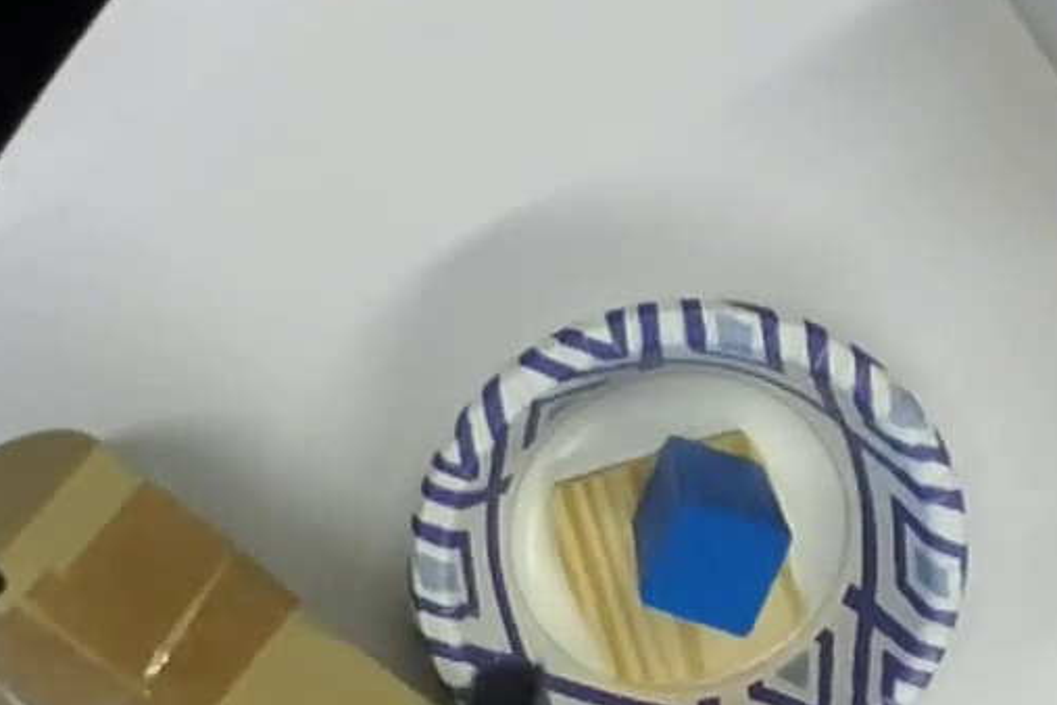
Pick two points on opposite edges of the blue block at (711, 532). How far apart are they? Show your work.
Physical size ≈ 4.8 cm
Edge pixels: (683, 619), (737, 457)
Size in the image = √((737 - 683)² + (619 - 457)²) = 171 px
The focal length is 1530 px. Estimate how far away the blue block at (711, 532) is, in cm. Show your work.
Distance from the camera = focal length × physical size / size in the image = 1530 × 4.8 / 171 = 42.9 cm
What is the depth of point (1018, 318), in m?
0.431
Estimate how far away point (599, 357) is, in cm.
39.1
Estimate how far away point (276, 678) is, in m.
0.378
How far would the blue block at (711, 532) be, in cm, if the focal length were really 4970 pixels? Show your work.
Distance from the camera = focal length × physical size / size in the image = 4970 × 4.8 / 171 = 139.5 cm
